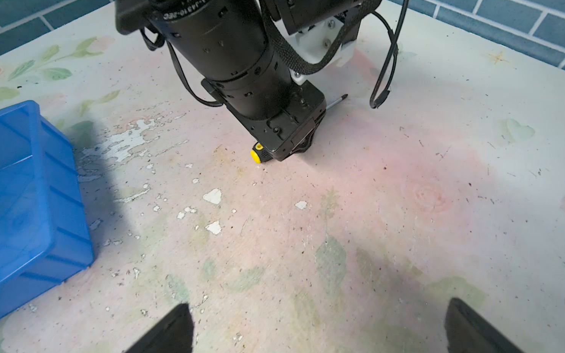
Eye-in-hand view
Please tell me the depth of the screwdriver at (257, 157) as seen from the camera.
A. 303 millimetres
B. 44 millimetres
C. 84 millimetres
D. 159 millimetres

A

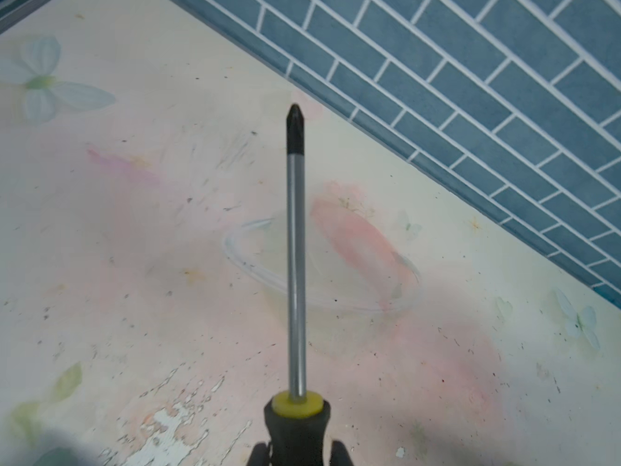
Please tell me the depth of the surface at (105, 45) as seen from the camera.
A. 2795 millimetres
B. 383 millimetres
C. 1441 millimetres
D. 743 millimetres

B

